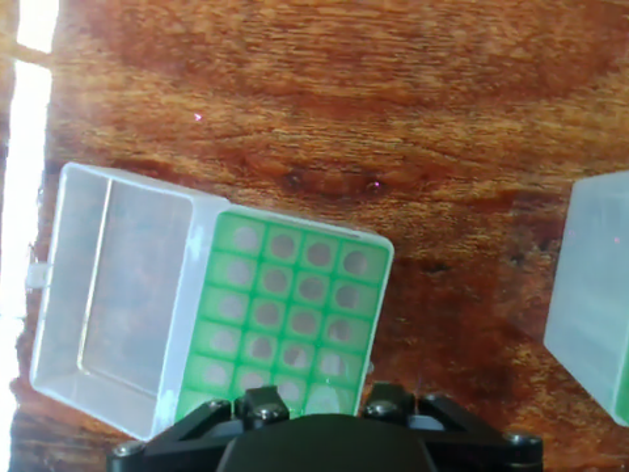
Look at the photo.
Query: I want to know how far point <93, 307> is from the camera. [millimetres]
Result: 424
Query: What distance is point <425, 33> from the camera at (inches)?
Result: 16
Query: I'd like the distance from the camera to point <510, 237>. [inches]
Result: 16
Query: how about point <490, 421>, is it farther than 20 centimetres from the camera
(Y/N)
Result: Y
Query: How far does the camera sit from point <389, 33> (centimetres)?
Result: 40
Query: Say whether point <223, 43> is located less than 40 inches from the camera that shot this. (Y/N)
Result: Y
